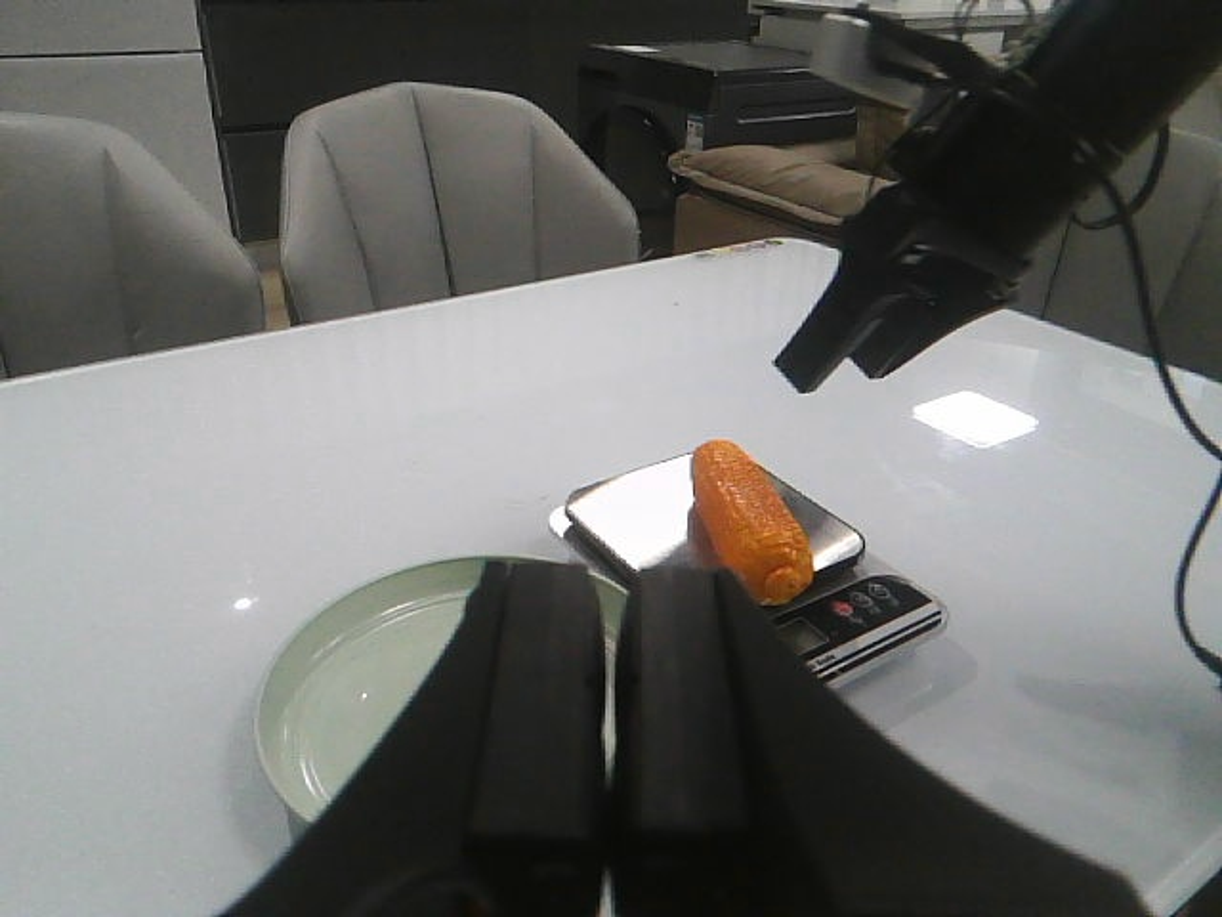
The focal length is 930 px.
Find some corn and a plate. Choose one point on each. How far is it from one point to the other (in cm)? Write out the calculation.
Corn: at (757, 535), depth: about 47.1 cm
Plate: at (337, 686), depth: about 46.0 cm
Offset in the image plane: about 22.0 cm
Depth offset = 47.1 - 46.0 = 1.1 cm
Total distance = sqrt(offset in the image plane^2 + depth offset^2) = sqrt(22.0^2 + 1.1^2) = 22.0 cm
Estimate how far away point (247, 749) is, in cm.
43.8
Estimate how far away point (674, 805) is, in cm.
7.9
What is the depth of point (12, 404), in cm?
75.1
